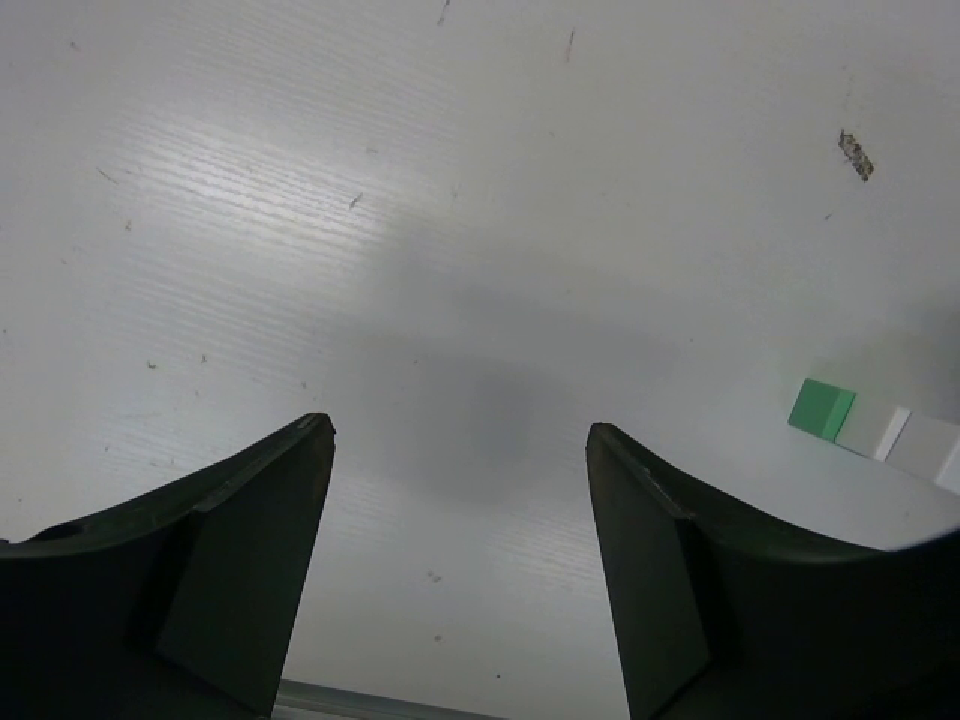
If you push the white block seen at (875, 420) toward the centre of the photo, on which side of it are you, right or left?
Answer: Right
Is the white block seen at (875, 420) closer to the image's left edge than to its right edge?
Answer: No
